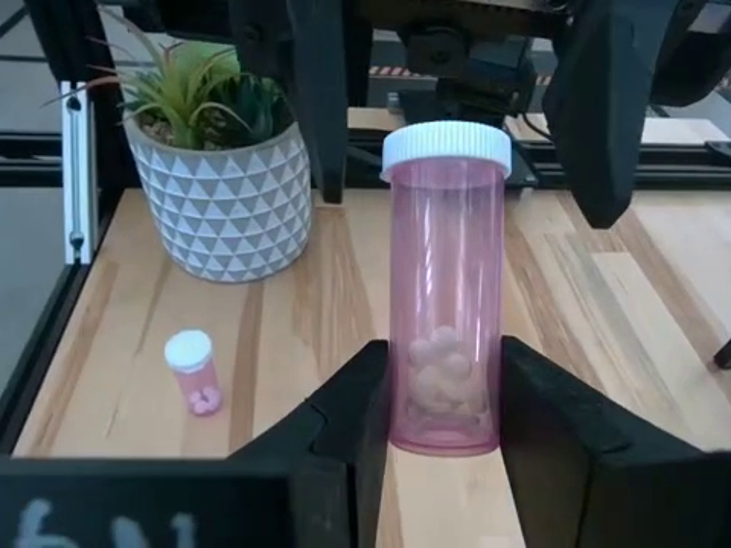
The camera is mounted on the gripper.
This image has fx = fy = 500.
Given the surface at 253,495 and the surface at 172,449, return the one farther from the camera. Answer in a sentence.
From the camera's viewpoint, the farther of the surface at 253,495 and the surface at 172,449 is the surface at 172,449.
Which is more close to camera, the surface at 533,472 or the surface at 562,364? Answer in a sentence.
Measured from the camera, the closer of the surface at 533,472 and the surface at 562,364 is the surface at 533,472.
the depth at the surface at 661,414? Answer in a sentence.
The range from the camera to the surface at 661,414 is 35.0 centimeters.
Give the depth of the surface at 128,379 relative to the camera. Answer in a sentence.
The estimated depth of the surface at 128,379 from the camera is 34.9 centimeters.
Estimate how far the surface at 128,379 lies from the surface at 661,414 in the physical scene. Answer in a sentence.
Going straight from the surface at 661,414 to the surface at 128,379 covers 38.5 centimeters.
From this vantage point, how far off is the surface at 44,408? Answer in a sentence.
Measured from the camera, the surface at 44,408 is 33.1 centimeters away.
